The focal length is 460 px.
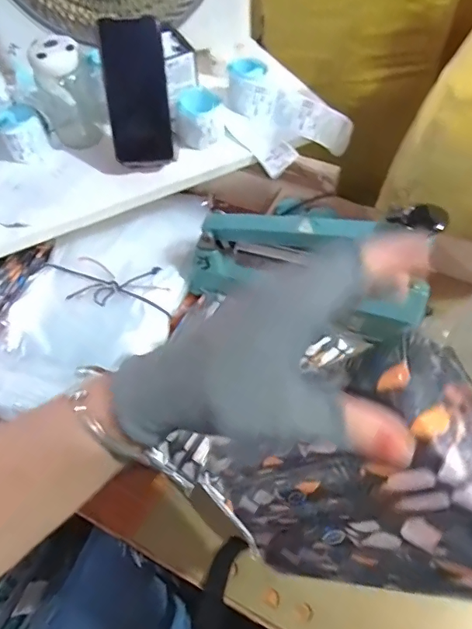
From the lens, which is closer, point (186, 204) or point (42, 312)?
point (42, 312)

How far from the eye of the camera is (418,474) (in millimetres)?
208

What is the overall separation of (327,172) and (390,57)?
0.583 m

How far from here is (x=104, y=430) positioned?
0.237 m

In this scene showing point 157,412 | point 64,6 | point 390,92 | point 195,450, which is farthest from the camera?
point 390,92

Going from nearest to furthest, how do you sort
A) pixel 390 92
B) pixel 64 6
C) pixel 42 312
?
1. pixel 42 312
2. pixel 64 6
3. pixel 390 92

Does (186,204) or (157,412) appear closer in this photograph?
(157,412)

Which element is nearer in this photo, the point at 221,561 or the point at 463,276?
the point at 221,561

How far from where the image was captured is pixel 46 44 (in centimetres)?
56.7

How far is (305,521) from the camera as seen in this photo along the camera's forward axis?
28.9 cm

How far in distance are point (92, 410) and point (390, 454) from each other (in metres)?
0.146

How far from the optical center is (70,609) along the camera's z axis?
48.8 centimetres

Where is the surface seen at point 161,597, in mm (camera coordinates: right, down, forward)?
(-79, 302, 489)

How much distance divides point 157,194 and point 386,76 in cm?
73.0

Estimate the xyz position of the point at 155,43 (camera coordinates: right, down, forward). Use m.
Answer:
(-0.096, -0.323, 0.545)

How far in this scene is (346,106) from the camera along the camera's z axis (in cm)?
111.1

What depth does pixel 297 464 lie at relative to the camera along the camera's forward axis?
27.2cm

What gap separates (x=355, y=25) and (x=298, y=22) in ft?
0.413

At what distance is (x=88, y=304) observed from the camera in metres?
0.601

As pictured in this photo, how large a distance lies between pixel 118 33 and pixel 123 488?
0.527m

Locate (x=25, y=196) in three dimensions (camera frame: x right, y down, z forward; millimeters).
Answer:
(-284, -158, 616)

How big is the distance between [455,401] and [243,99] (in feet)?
1.924

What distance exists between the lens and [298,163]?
64.2cm
